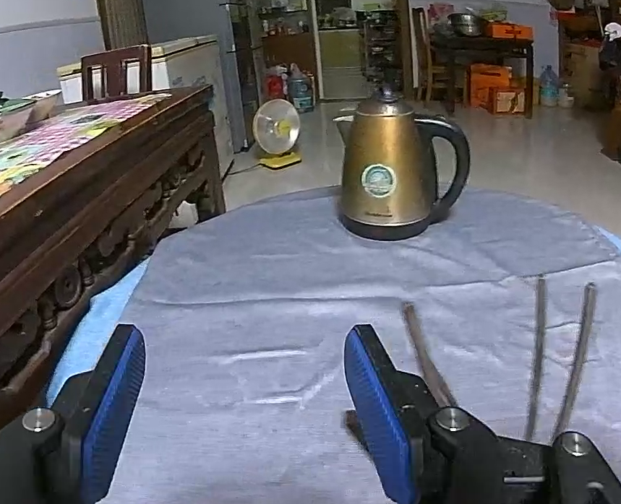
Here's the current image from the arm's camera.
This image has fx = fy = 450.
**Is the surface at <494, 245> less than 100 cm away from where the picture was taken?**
yes

